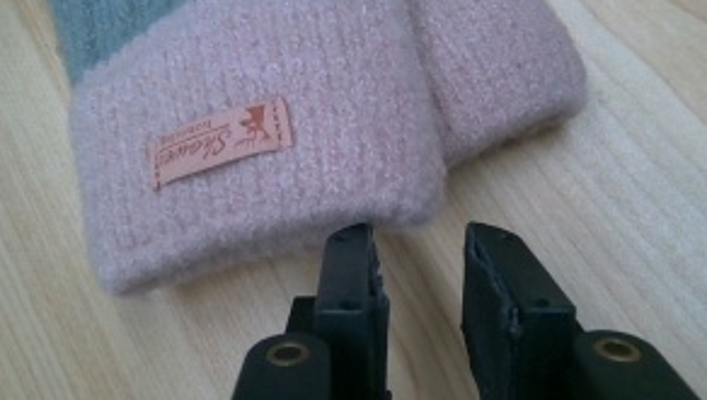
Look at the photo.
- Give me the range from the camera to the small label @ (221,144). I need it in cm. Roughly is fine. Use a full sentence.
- The small label @ (221,144) appears at a camera distance of 12cm.
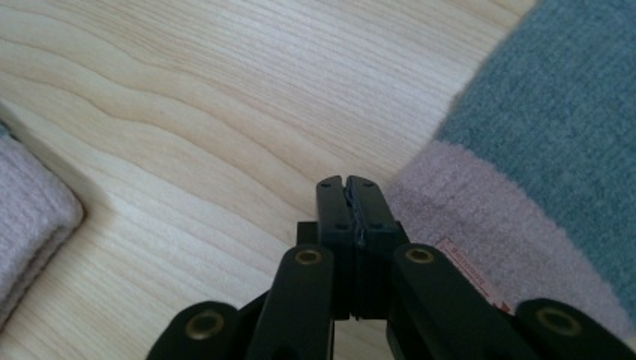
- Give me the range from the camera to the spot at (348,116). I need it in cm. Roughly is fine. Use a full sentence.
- The spot at (348,116) appears at a camera distance of 13cm.
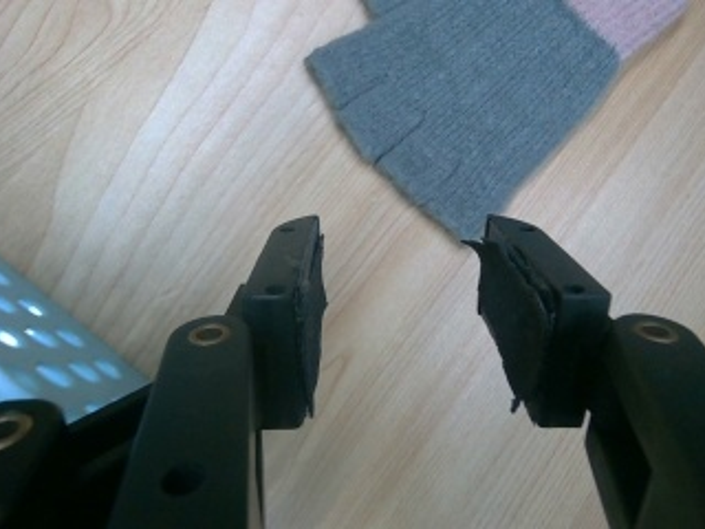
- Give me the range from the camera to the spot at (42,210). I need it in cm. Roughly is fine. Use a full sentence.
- The spot at (42,210) appears at a camera distance of 17cm.
